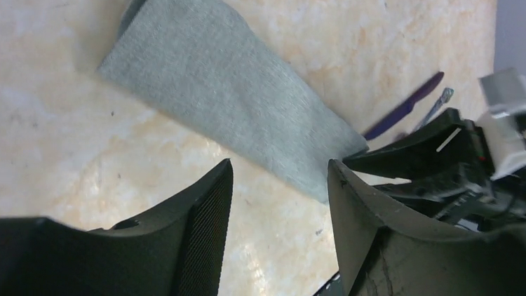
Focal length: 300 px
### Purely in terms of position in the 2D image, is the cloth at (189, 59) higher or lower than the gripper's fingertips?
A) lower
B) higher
B

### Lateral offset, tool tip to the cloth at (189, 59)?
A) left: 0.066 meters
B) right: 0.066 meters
A

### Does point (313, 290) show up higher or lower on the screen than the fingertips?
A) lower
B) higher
A

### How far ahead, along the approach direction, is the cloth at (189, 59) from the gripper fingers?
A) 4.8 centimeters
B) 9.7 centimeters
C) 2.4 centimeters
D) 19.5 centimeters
B

